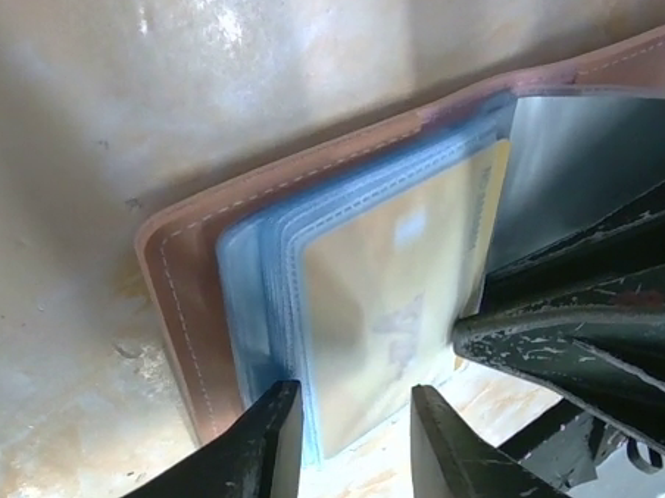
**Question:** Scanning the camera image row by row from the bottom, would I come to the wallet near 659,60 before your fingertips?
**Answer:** No.

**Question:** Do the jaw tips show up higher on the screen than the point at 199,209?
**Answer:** No.

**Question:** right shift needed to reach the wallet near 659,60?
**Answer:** yes

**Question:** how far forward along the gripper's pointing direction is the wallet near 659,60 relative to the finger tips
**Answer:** I'd say 7.2 cm.

